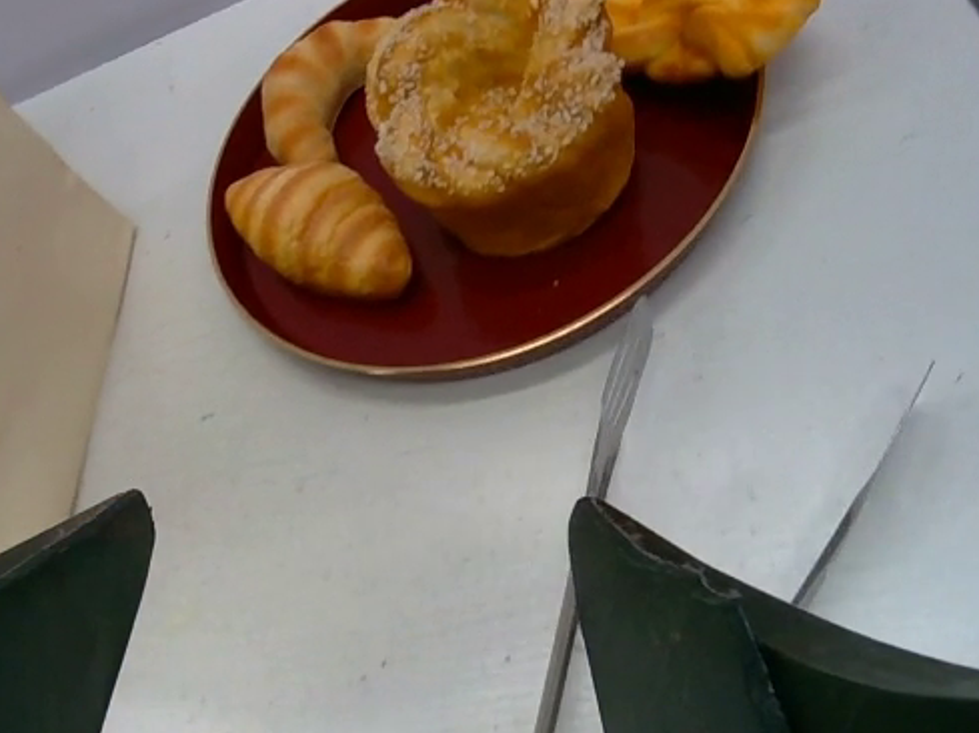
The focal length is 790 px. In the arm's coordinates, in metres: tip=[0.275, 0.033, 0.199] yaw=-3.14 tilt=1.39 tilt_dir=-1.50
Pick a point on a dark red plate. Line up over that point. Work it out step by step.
Dark red plate: pixel (473, 315)
Spot straight below the gripper: (552, 685)
Gap right in the image ≈ -0.021 m
Gap up in the image ≈ 0.174 m
Image right, in the arm's axes = (cos(yaw), sin(yaw)) = (cos(-3.14), sin(-3.14)) = (-1.000, -0.002)
Image up, in the arm's axes = (-sin(yaw), cos(yaw)) = (0.002, -1.000)
Move = gap right × image right + gap up × image up = -0.021 × (-1.000, -0.002) + 0.174 × (0.002, -1.000) = (0.021, -0.174) m
Target = tip + move = (0.275, 0.033) + (0.021, -0.174) = (0.296, -0.141) m
Distance to move = √(0.021² + (-0.174)²) = 0.175 m
Lined up already (within 0.02 m)? 0.175 ≥ 0.02, so no
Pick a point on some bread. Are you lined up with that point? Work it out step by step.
Bread: pixel (313, 221)
Spot straight below the gripper: (552, 685)
Gap right in the image ≈ -0.090 m
Gap up in the image ≈ 0.221 m
Image right, in the arm's axes = (cos(yaw), sin(yaw)) = (cos(-3.14), sin(-3.14)) = (-1.000, -0.002)
Image up, in the arm's axes = (-sin(yaw), cos(yaw)) = (0.002, -1.000)
Move = gap right × image right + gap up × image up = -0.090 × (-1.000, -0.002) + 0.221 × (0.002, -1.000) = (0.090, -0.221) m
Target = tip + move = (0.275, 0.033) + (0.090, -0.221) = (0.365, -0.188) m
Distance to move = √(0.090² + (-0.221)²) = 0.239 m
Lined up (within 0.02 m)? 0.239 ≥ 0.02, so no
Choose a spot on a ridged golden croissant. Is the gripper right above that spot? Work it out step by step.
Ridged golden croissant: pixel (721, 21)
Spot straight below the gripper: (552, 685)
Gap right in the image ≈ 0.110 m
Gap up in the image ≈ 0.261 m
Image right, in the arm's axes = (cos(yaw), sin(yaw)) = (cos(-3.14), sin(-3.14)) = (-1.000, -0.002)
Image up, in the arm's axes = (-sin(yaw), cos(yaw)) = (0.002, -1.000)
Move = gap right × image right + gap up × image up = 0.110 × (-1.000, -0.002) + 0.261 × (0.002, -1.000) = (-0.109, -0.261) m
Target = tip + move = (0.275, 0.033) + (-0.109, -0.261) = (0.166, -0.228) m
Distance to move = √((-0.109)² + (-0.261)²) = 0.283 m
Lined up (within 0.02 m)? 0.283 ≥ 0.02, so no
